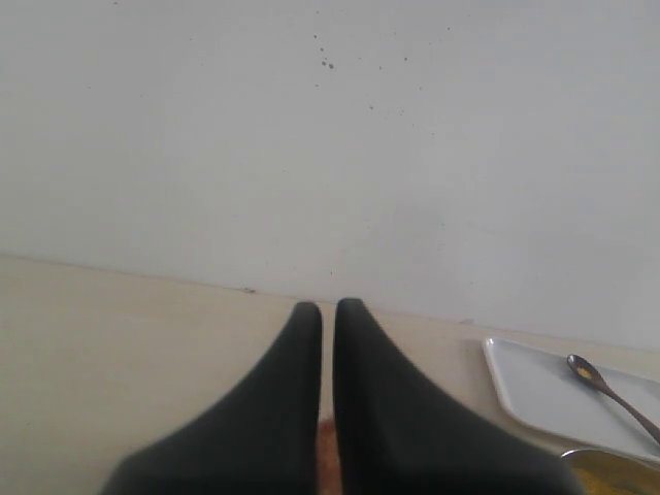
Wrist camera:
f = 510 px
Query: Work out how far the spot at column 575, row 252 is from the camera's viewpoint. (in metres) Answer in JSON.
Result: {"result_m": 0.789}
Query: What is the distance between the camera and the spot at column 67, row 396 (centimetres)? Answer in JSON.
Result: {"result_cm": 45.2}
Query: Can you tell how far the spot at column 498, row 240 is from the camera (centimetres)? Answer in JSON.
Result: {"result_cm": 76.5}
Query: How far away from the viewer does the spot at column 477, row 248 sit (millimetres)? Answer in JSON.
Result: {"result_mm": 766}
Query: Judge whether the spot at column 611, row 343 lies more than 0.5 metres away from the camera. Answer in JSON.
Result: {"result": true}
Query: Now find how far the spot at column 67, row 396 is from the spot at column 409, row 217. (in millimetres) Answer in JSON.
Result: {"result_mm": 476}
